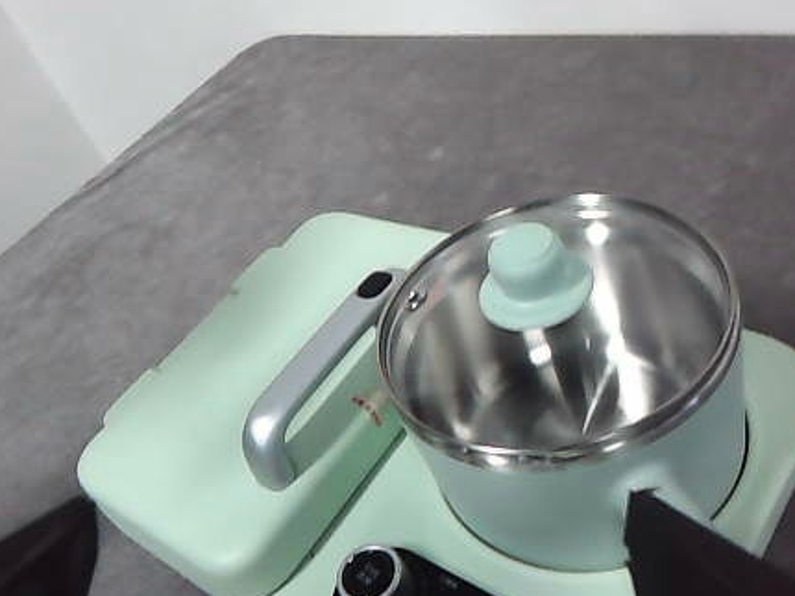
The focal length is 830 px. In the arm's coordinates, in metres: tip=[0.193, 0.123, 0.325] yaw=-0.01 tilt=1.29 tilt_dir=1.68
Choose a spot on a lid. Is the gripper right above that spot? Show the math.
Lid: pixel (561, 332)
Spot straight below the gripper: below the image
Error right in the image ≈ 0.033 m
Error up in the image ≈ 0.194 m
Image right, in the arm's axes = (cos(yaw), sin(yaw)) = (cos(-0.01), sin(-0.01)) = (1.000, -0.010)
Image up, in the arm's axes = (-sin(yaw), cos(yaw)) = (0.010, 1.000)
Move = error right · image right + error up · image up = 0.033 · (1.000, -0.010) + 0.194 · (0.010, 1.000) = (0.035, 0.194) m
Goal = tip + move = (0.193, 0.123) + (0.035, 0.194) = (0.228, 0.317) m
Length of the move = √(0.035² + 0.194²) = 0.197 m
Lined up (within 0.02 m)? 0.197 ≥ 0.02, so no
